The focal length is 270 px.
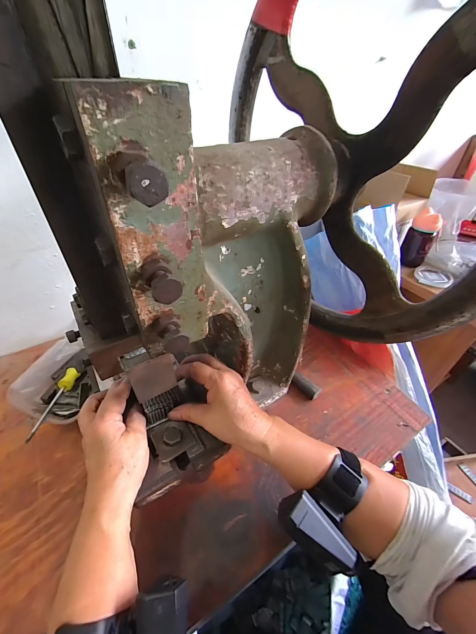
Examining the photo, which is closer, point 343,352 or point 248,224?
point 248,224

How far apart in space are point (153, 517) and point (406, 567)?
0.883 feet

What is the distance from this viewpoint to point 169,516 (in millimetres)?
336

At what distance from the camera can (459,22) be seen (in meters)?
0.190

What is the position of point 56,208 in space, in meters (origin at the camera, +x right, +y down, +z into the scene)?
(-0.114, -0.068, 0.172)

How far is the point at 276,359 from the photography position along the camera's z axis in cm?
45.1

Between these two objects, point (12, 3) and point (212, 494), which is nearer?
point (12, 3)

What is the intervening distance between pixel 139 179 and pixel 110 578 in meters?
0.279

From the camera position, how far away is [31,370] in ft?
1.456

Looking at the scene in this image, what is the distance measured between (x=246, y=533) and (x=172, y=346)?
284 mm

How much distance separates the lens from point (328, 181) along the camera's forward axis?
26.4 centimetres

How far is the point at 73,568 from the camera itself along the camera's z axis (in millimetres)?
209

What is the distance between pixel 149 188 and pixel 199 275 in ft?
0.262

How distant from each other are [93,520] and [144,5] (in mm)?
598

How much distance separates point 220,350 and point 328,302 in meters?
0.304

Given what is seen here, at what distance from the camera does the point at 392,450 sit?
39.8 centimetres

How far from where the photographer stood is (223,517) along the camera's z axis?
335mm

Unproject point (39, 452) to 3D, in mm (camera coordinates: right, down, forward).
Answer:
(-280, 192, 385)

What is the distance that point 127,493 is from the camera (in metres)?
0.243

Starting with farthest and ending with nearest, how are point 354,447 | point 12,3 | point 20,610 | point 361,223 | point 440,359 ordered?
1. point 440,359
2. point 361,223
3. point 354,447
4. point 20,610
5. point 12,3

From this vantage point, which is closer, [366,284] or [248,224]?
[248,224]

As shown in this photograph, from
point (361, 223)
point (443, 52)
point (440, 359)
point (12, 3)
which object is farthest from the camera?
point (440, 359)

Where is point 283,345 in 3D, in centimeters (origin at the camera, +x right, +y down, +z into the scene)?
(7.2, 4.5, 43.2)
